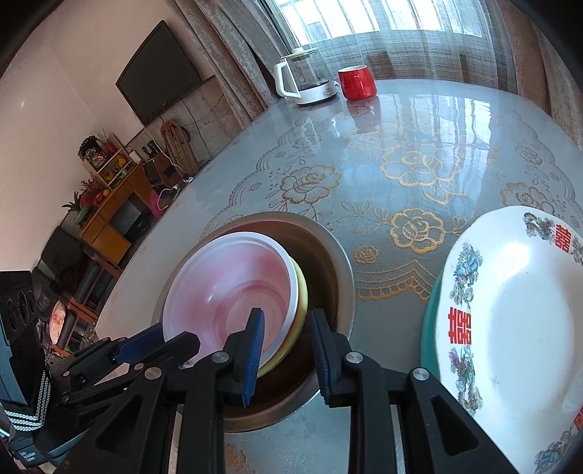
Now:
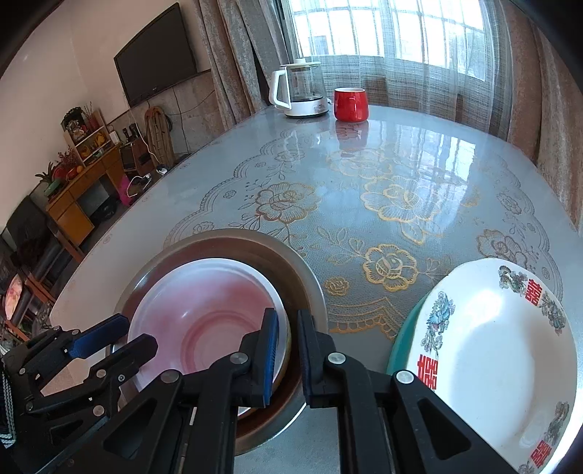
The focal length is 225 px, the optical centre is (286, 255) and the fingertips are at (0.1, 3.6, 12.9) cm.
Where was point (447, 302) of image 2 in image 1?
[473, 253]
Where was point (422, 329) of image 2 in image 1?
[449, 282]
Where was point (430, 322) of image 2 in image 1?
[457, 274]
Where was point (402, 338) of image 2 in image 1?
[434, 296]
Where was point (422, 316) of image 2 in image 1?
[447, 268]
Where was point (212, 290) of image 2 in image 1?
[238, 263]
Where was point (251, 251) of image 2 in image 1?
[279, 231]
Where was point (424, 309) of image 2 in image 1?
[449, 261]
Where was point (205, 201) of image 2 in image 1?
[233, 197]
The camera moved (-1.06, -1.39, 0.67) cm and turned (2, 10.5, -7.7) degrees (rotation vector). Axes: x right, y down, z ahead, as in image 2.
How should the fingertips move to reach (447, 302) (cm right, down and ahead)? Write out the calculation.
In image 1: (473, 253)
Lens distortion: too large to triangulate
Depth by eye: about 12.1 cm
Right of the camera: about 10.9 cm
Down from the camera: about 3.2 cm
Offset = (right, down, depth) - fingertips = (10.9, 3.2, 12.1) - (0.1, 3.6, 12.9) = (10.8, -0.4, -0.8) cm
Would the fingertips close on that exact spot? no
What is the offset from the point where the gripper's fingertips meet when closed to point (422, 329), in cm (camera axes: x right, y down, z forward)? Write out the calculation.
In image 1: (449, 282)
Lens distortion: too large to triangulate
Depth by eye: about 11.0 cm
Right of the camera: about 8.0 cm
Down from the camera: about 4.4 cm
Offset = (right, down, depth) - fingertips = (8.0, 4.4, 11.0) - (0.1, 3.6, 12.9) = (7.9, 0.8, -1.9) cm
Would the fingertips close on that exact spot? no
